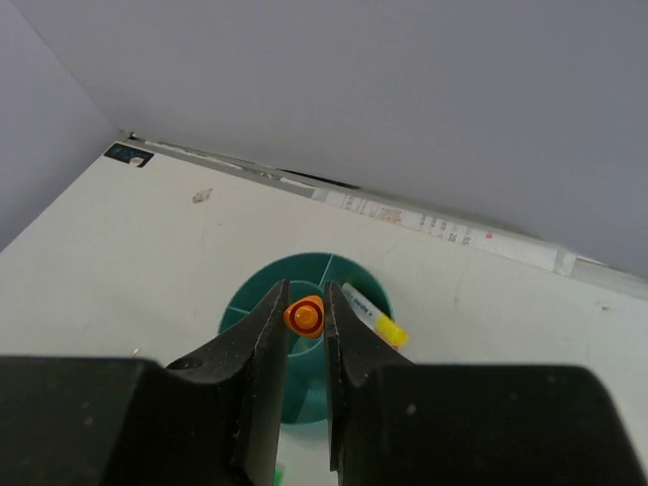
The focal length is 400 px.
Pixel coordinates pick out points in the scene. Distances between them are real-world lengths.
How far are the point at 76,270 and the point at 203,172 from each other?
228 millimetres

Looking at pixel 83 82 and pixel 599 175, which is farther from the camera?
pixel 83 82

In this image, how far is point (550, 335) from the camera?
365 millimetres

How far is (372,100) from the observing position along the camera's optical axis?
0.414 m

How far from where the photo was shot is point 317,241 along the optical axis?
48.7cm

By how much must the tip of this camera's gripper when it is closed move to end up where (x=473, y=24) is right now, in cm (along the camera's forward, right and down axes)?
(14.5, 11.8, -18.5)

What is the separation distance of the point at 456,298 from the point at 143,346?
1.164 feet

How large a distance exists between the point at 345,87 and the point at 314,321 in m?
0.355

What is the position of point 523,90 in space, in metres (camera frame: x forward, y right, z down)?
(0.317, 0.161, -0.128)

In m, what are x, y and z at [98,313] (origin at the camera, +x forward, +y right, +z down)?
(0.501, -0.288, 0.082)

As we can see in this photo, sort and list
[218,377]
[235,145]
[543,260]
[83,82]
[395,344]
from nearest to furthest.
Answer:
1. [218,377]
2. [395,344]
3. [543,260]
4. [235,145]
5. [83,82]

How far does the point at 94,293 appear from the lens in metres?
0.522

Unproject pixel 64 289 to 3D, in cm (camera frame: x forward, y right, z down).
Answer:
(54.0, -35.8, 5.5)

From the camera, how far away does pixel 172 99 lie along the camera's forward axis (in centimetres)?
59.3

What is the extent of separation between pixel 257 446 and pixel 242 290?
284 millimetres

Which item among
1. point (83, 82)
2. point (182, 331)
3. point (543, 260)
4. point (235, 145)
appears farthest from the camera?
point (83, 82)

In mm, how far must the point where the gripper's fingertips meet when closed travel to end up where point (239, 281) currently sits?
344

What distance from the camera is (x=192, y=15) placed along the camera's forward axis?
1.431ft

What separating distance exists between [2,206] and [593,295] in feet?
2.747

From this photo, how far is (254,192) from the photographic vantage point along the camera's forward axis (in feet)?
1.837

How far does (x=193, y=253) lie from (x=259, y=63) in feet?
0.818

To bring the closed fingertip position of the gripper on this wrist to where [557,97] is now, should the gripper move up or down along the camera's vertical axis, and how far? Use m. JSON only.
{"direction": "up", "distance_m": 0.135}

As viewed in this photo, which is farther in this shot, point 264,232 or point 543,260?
point 264,232

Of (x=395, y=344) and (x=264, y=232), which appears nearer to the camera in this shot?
(x=395, y=344)

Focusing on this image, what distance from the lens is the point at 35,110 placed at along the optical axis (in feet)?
2.097

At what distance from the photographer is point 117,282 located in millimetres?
523

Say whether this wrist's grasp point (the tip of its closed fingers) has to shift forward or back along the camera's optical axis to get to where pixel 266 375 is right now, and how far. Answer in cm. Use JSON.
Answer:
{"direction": "back", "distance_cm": 6.2}
